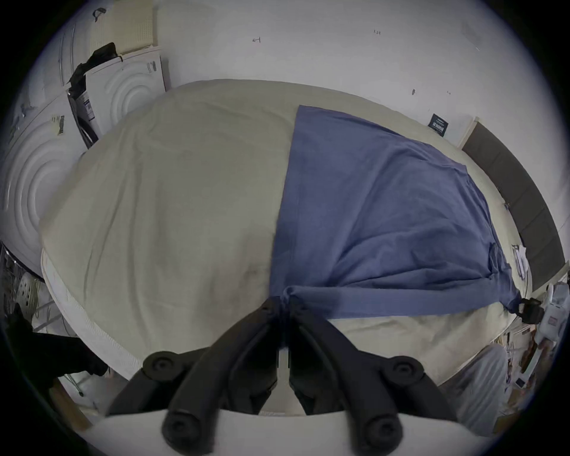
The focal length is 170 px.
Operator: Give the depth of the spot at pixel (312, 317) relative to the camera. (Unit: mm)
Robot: 82 millimeters
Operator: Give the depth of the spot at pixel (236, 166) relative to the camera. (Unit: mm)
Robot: 208 millimeters
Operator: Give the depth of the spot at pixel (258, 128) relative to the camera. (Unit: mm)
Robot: 273 millimeters
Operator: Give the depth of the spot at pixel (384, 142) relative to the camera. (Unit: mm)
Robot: 290 millimeters
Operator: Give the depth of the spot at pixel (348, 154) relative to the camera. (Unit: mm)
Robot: 252 millimeters
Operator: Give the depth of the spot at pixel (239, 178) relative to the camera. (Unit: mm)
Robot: 197 millimeters
